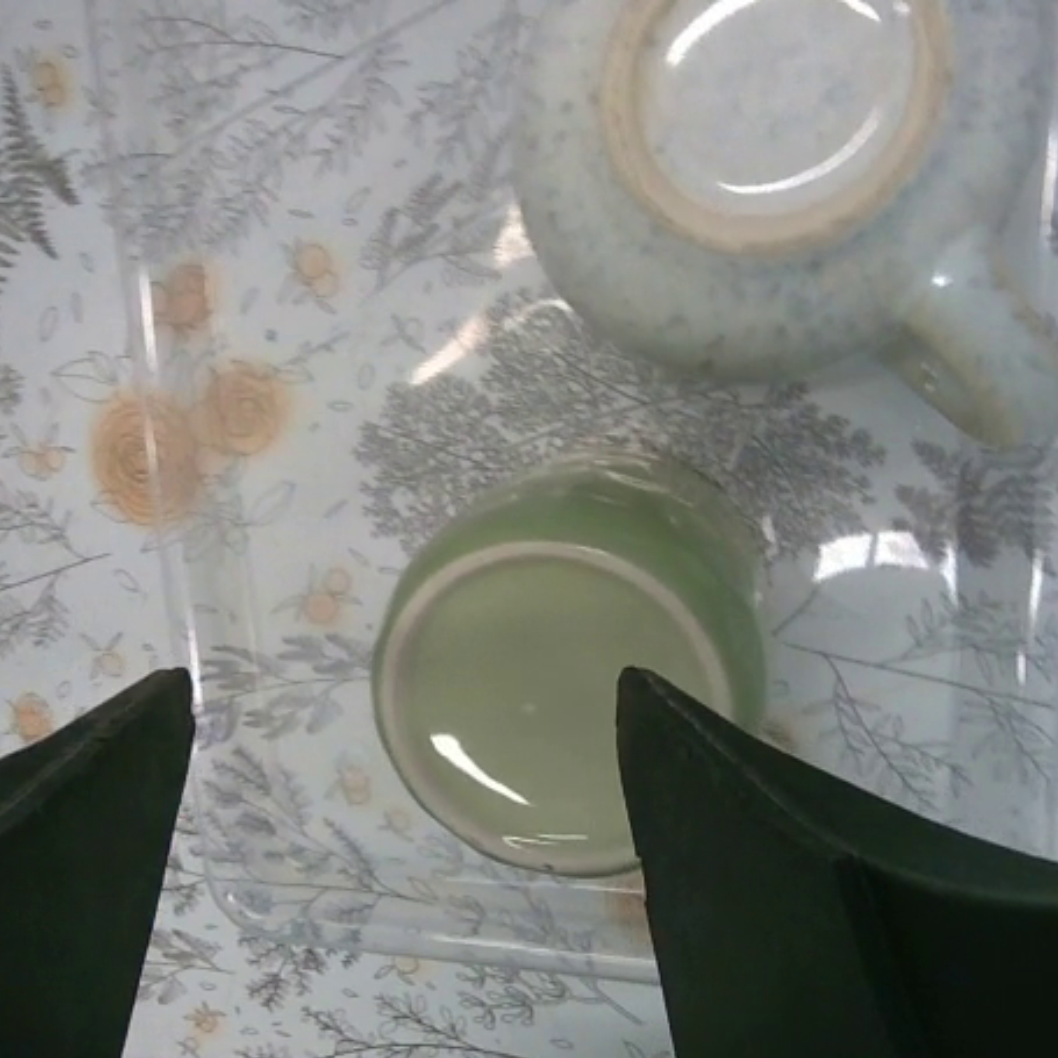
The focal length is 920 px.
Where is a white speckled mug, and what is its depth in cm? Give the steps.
Location: (768, 187)
Opposite edges: (526, 223), (1001, 223)
Apparent size = 1001 − 526 = 475 px
Physical size ≈ 8.1 cm
Distance = focal length × physical size / apparent size = 920 × 8.1 / 475 = 15.7 cm
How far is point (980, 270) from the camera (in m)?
0.15
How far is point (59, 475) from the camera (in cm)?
31.8
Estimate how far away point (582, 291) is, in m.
0.18
